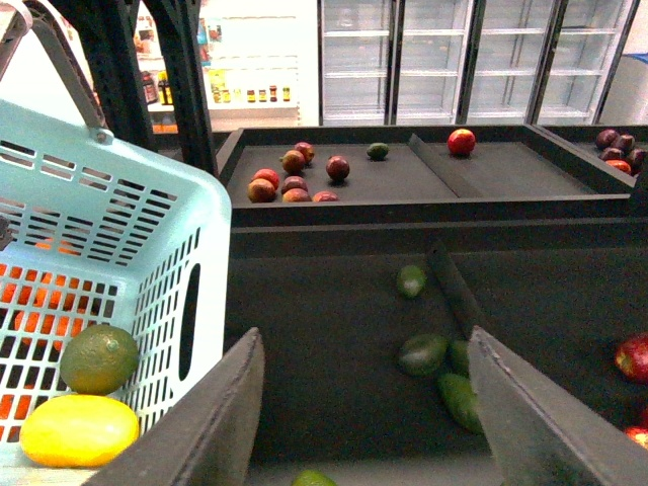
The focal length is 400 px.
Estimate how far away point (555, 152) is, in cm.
131.3
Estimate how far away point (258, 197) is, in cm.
108.9
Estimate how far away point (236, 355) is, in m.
0.085
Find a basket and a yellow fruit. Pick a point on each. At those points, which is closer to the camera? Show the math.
Basket: at (125, 225), depth ≈ 44.1 cm
Yellow fruit: at (75, 430), depth ≈ 33.3 cm
Comparison: 33.3 < 44.1
Closer: yellow fruit
